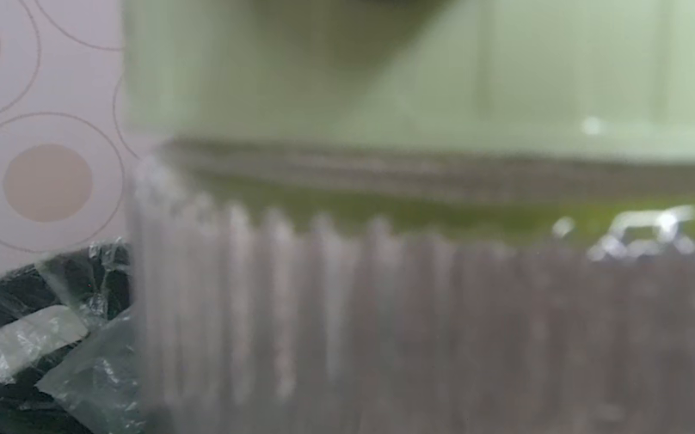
Q: Of the point at 196,397 and the point at 8,23, which lies nearer to the camera? Tell me briefly.
A: I'd say the point at 196,397.
Q: I'm trying to tell which is farther from the camera, the point at 174,307 or the point at 11,141. Tell me briefly.
A: I'd go with the point at 11,141.
Q: Ranking the point at 29,220 and the point at 46,356 by distance from the camera, which comes out farther? Tell me briefly.
A: The point at 29,220, it's more distant.
Q: How far away does the point at 115,64 sit from the point where this was shot? Round it. Tell me briefly.
A: Its depth is about 21 inches.
Q: How far is the point at 46,356 from the point at 29,220? Round it. Tell me briefly.
A: ~10 inches
